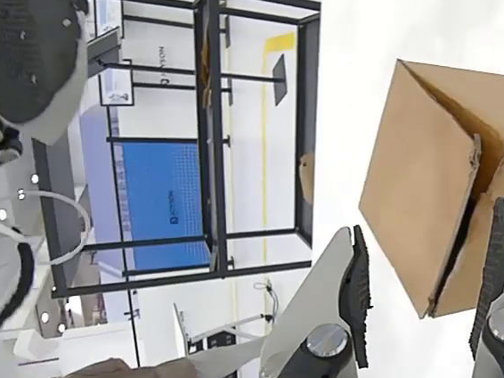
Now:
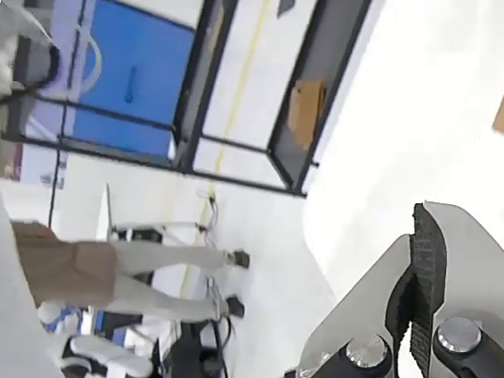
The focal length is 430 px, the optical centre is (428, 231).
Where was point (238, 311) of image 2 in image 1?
out of view
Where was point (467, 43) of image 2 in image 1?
[388, 73]
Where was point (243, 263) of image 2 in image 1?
hidden
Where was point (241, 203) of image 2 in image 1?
[291, 284]
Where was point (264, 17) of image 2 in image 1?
[266, 108]
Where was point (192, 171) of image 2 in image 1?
[229, 273]
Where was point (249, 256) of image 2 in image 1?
hidden
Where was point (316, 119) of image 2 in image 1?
hidden
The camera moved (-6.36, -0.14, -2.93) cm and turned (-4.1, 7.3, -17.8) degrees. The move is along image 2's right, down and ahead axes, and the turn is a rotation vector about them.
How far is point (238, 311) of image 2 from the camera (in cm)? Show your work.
Same point in image 1: out of view, so can't triangulate
Depth by eye ≈ 229.6 cm
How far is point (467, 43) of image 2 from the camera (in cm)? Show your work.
Same point in image 1: (388, 73)
Lens distortion: small
Corrected for the turn = (388, 73) rotated by (4.1, -7.3, 17.8) degrees = (388, 22)
Parallax in x = 388 - 467 = -79 px
Pixels from centre = 388 - 428 = -40 px
Depth = (focal length × move right - pixels from centre × move ahead) / parallax = (430 × (-6.36) - (-40) × (-2.93)) / (-79) = (-2734.8 - 117.2) / (-79) = -2852 / (-79) = 36.1 cm
